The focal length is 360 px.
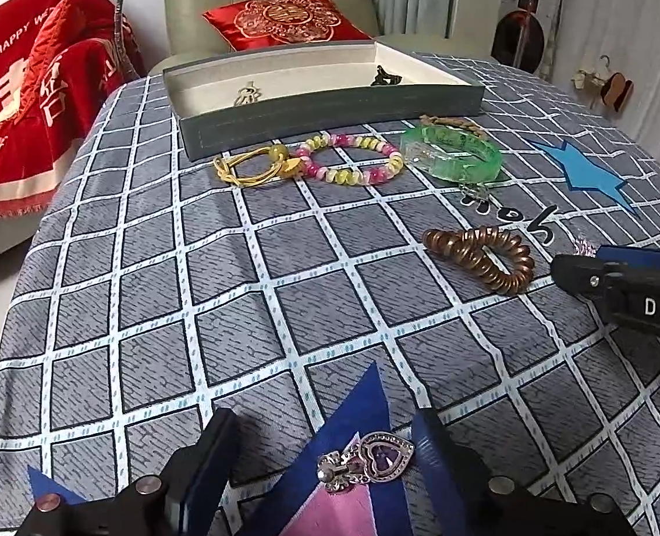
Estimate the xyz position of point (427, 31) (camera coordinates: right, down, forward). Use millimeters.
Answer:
(366, -922, 1125)

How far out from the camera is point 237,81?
0.379m

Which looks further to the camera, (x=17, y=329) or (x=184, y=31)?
(x=184, y=31)

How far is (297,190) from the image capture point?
21.4cm

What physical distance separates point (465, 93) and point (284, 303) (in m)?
0.285

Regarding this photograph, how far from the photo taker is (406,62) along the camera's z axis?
40.1 cm

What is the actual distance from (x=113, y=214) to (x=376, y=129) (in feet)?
0.687

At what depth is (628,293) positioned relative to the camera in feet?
0.311

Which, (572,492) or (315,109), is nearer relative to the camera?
(572,492)

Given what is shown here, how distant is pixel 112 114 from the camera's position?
0.328 m

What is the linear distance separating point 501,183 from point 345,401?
0.652ft

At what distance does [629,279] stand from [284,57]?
43.9 cm

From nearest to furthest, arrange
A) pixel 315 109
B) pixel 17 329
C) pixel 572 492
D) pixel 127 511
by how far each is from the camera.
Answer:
1. pixel 127 511
2. pixel 572 492
3. pixel 17 329
4. pixel 315 109

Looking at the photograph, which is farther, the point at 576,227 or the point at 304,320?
the point at 576,227

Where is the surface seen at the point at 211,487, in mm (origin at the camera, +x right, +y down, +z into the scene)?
(-31, 56, 77)

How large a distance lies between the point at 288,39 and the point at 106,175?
81.4 cm

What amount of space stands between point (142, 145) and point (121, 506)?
0.303m

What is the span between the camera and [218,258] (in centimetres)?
17.4

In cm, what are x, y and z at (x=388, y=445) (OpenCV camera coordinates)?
(2.0, 6.0, 11.1)

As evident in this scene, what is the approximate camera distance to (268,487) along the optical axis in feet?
0.334

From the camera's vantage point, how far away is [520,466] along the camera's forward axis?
10.5cm

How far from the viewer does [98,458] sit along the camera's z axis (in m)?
0.103

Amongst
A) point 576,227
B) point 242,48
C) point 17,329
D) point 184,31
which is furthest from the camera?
point 184,31
